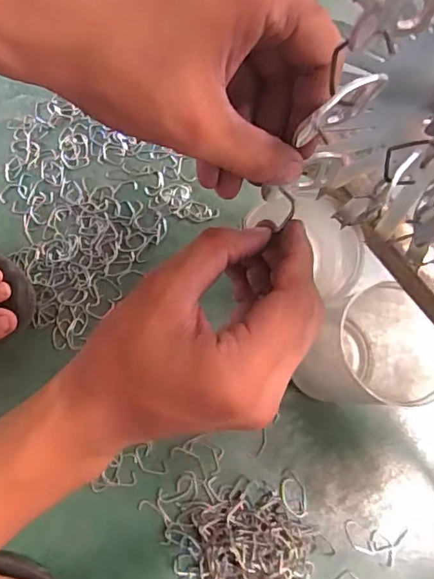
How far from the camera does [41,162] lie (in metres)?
0.551

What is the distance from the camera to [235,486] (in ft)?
1.781

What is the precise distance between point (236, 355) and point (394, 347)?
0.421 metres

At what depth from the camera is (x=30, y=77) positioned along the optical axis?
186 mm

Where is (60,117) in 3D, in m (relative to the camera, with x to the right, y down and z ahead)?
(-0.186, -0.204, 0.563)

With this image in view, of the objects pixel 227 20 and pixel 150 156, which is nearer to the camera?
pixel 227 20

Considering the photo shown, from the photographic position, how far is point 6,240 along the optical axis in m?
0.532

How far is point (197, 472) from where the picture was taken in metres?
0.536

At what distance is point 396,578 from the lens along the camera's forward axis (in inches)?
22.00

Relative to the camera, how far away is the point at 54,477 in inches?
9.63

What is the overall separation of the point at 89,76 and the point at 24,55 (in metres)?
0.028

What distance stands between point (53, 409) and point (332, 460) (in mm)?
397

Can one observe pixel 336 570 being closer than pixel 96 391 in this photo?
No

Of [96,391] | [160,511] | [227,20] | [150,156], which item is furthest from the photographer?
[150,156]

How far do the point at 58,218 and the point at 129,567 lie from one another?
1.200ft

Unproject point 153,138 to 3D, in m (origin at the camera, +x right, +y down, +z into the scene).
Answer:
(-0.026, -0.061, 0.195)

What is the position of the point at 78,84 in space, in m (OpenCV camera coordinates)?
(-0.052, -0.077, 0.178)

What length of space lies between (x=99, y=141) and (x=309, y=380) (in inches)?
13.83

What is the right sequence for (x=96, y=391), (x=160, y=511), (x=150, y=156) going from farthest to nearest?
(x=150, y=156)
(x=160, y=511)
(x=96, y=391)

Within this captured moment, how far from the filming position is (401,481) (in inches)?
22.70

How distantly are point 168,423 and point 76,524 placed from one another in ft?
1.153

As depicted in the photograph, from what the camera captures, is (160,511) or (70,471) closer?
(70,471)

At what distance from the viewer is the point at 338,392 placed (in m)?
0.547
